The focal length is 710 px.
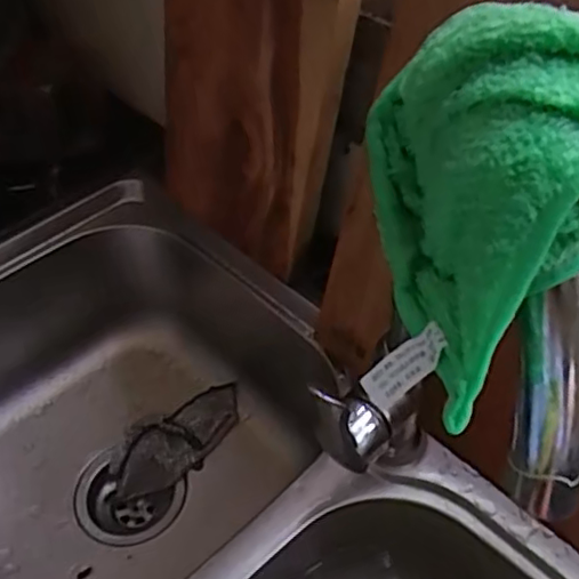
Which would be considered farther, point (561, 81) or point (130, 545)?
point (130, 545)

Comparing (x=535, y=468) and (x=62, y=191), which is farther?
(x=62, y=191)

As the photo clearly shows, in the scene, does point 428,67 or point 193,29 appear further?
point 193,29

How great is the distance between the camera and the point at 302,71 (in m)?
0.521

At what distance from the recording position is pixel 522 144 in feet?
0.630

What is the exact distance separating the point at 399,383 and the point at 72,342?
0.627 m

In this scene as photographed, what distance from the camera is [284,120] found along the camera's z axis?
0.559 meters

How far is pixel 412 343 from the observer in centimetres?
23.1

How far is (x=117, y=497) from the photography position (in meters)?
0.734

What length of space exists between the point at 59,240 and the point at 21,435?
21.1cm

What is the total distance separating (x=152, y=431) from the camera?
74.4cm

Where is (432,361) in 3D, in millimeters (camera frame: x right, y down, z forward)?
(45, 23, 226)

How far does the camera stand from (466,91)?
0.692 feet

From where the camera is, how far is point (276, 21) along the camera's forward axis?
51.2 cm

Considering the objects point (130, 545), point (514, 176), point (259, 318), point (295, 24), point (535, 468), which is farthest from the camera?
point (259, 318)

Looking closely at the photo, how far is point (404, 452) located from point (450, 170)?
36.7 cm

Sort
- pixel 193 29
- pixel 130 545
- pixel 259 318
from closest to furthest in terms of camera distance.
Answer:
pixel 193 29 < pixel 130 545 < pixel 259 318

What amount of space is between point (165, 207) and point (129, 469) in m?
0.275

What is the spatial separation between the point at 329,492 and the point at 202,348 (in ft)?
1.019

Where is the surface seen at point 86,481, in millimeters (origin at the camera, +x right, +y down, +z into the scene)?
(-205, 194, 714)

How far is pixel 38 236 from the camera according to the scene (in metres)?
0.703

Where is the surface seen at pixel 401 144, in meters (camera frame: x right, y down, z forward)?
(0.042, -0.055, 0.269)

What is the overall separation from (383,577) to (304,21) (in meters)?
0.416
